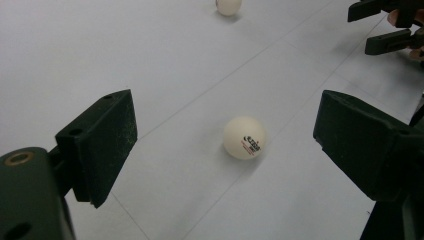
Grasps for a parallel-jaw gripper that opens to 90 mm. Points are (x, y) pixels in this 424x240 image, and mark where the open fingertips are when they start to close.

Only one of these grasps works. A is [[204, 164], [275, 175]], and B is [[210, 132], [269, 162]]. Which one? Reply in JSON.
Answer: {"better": "B", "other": "slips"}

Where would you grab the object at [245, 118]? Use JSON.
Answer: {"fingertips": [[212, 131], [268, 161]]}

